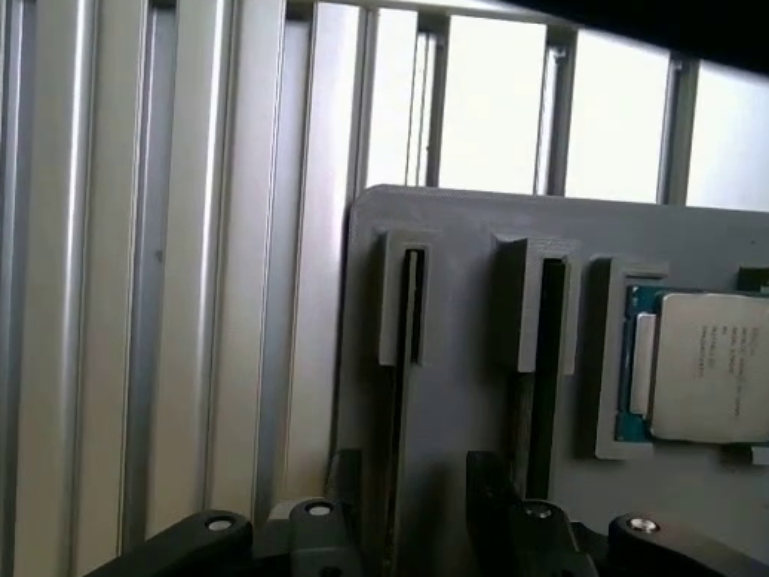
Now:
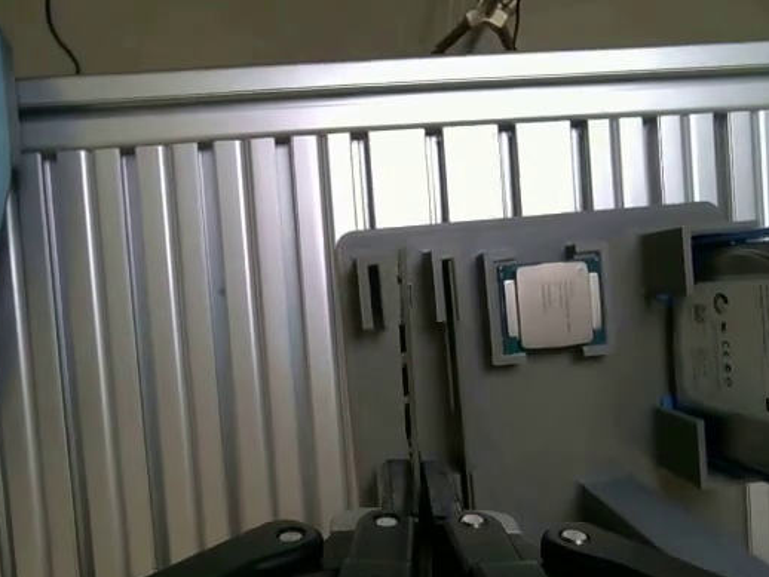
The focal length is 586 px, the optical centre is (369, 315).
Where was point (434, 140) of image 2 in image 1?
[554, 54]
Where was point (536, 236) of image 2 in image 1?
[705, 244]
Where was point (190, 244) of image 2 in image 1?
[114, 162]
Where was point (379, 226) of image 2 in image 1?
[440, 182]
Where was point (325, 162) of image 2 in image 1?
[369, 57]
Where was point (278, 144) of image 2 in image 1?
[291, 15]
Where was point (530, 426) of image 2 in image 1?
hidden
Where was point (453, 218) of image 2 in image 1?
[570, 191]
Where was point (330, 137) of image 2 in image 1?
[383, 14]
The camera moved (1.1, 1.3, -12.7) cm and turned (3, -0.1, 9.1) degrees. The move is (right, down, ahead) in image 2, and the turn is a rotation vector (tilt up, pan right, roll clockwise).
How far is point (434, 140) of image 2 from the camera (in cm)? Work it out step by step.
Same point in image 1: (554, 54)
Lens distortion: small
Without the rotation = (554, 54) rotated by (-3, 0.1, -9.1) degrees = (511, 65)
Parallax in x = 511 - 434 = 77 px
Pixels from centre = 511 - 369 = 142 px
Depth = (focal length · move right - pixels from centre · move ahead) / parallax = (586 · 1.1 - 142 · (-12.7)) / 77 = (644.6 - (-1803.4)) / 77 = 2448 / 77 = 31.8 cm
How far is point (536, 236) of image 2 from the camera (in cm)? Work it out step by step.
Same point in image 1: (705, 244)
Lens distortion: small
Without the rotation = (705, 244) rotated by (-3, 0.1, -9.1) degrees = (691, 223)
Parallax in x = 691 - 536 = 155 px
Pixels from centre = 691 - 369 = 322 px
Depth = (focal length · move right - pixels from centre · move ahead) / parallax = (586 · 1.1 - 322 · (-12.7)) / 155 = (644.6 - (-4089.4)) / 155 = 4734 / 155 = 30.5 cm
